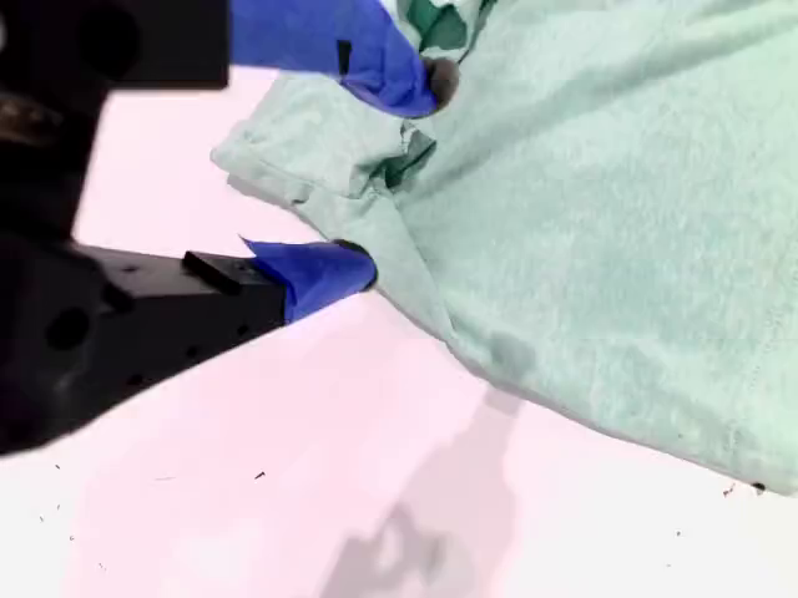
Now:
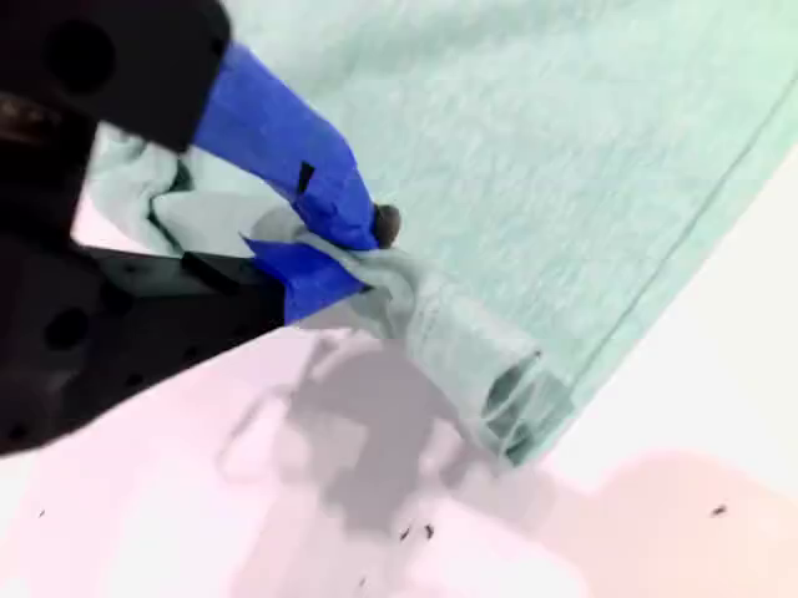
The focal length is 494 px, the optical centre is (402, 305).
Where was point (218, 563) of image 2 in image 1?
[461, 527]
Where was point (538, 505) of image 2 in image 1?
out of view
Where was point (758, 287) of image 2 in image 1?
out of view
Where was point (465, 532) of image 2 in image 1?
out of view
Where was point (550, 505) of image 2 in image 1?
out of view
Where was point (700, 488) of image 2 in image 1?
out of view
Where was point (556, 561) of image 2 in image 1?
out of view
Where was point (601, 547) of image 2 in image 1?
out of view
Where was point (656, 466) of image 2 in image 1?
out of view
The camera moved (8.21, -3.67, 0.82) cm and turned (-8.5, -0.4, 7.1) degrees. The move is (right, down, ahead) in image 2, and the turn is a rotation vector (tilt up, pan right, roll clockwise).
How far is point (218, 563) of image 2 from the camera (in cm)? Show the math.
Same point in image 1: (461, 527)
Lens distortion: small
Corrected for the turn = (461, 527) rotated by (8.5, 0.4, -7.1) degrees = (483, 436)
Disparity in x = 483 - 218 = 265 px
Pixels from centre = 483 - 402 = 81 px
Depth = (focal length * move right - pixels from centre * move ahead) / disparity = (494 * 8.21 - 81 * 0.82) / 265 = (4055.74 - 66.42) / 265 = 3989.32 / 265 = 15.1 cm
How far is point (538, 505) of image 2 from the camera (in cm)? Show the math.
Same point in image 1: out of view, so can't triangulate
Estimated depth ~ 9.3 cm
